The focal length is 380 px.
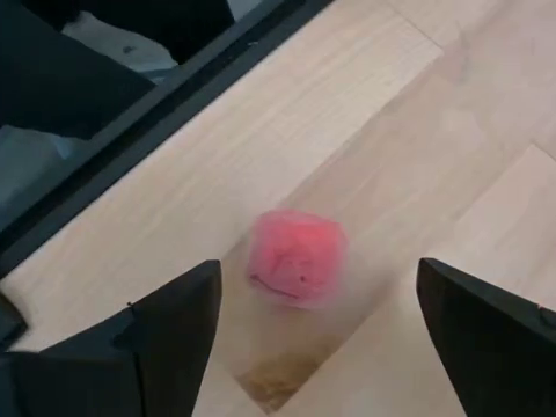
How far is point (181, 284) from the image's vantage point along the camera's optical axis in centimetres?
8.7

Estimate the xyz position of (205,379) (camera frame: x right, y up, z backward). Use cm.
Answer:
(-2.2, -5.2, -11.3)

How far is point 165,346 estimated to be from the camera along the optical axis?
6.9 centimetres

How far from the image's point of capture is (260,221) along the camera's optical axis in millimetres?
124

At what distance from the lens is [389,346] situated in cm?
11.5

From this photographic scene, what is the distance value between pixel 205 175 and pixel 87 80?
1.394 feet

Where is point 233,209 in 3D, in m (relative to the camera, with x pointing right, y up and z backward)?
(-0.015, 0.000, -0.126)

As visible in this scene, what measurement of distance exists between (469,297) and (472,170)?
0.07 meters

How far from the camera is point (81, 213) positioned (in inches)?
4.96

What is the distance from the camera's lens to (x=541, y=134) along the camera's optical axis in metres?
0.13

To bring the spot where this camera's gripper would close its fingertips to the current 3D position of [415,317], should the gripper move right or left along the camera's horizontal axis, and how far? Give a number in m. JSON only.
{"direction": "right", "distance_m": 0.032}

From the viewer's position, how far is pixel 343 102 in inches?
5.31

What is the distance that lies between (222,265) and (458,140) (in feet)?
0.30

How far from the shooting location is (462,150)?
0.13m

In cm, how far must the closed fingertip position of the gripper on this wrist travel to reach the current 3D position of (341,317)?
1.9

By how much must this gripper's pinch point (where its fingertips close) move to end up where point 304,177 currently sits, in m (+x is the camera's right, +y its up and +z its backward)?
(-0.003, 0.030, -0.019)

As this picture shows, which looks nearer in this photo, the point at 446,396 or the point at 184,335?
the point at 184,335

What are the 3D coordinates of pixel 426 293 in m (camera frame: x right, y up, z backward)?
(0.039, -0.023, -0.098)

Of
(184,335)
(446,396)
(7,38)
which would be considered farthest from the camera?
(7,38)

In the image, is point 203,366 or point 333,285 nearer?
point 203,366

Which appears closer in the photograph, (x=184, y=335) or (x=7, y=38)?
(x=184, y=335)

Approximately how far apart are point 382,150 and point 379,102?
0.72 inches

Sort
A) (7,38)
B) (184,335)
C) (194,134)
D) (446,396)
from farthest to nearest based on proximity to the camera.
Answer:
1. (7,38)
2. (194,134)
3. (446,396)
4. (184,335)

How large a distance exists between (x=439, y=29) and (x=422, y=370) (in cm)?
12.2

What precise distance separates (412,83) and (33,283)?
147mm

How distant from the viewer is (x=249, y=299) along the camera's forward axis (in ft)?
0.39

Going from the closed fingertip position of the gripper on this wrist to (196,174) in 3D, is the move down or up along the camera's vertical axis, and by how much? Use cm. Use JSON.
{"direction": "up", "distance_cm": 3.1}
